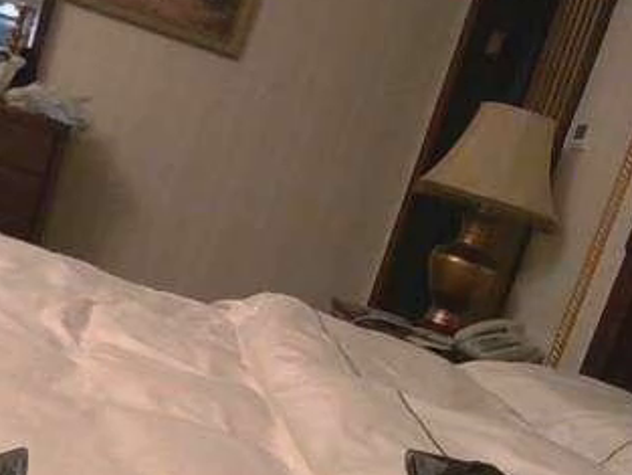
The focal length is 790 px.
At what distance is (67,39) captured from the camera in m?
3.506

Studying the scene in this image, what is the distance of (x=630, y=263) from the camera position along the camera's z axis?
7.088 feet

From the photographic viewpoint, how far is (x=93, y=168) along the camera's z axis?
3.610 meters

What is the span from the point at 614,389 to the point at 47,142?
2.196m

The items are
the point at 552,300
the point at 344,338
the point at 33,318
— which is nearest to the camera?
the point at 33,318

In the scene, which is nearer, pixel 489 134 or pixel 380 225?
pixel 489 134

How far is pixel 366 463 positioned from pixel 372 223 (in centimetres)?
317.9

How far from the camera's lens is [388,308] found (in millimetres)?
3851

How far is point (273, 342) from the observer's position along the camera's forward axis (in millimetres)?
1353

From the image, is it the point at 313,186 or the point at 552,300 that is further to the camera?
the point at 313,186

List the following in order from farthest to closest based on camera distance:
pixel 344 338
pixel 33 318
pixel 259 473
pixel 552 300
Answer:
pixel 552 300
pixel 344 338
pixel 33 318
pixel 259 473

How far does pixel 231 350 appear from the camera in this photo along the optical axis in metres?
1.359

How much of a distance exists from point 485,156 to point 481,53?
4.866ft

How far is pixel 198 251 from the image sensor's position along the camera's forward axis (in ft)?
12.433

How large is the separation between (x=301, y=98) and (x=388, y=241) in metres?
0.802

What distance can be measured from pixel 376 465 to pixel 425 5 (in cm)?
338.1

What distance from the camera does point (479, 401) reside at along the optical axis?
1.401 meters

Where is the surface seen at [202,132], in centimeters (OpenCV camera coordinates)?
(-53.5, -49.3, 372.1)

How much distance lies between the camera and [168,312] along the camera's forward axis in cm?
157.8

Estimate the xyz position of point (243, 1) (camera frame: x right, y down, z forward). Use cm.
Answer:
(-34.0, -108.2, 368.2)

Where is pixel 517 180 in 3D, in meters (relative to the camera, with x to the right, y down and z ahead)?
(0.590, -0.165, 2.505)

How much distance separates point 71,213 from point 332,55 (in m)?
1.431

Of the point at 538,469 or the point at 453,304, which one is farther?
the point at 453,304
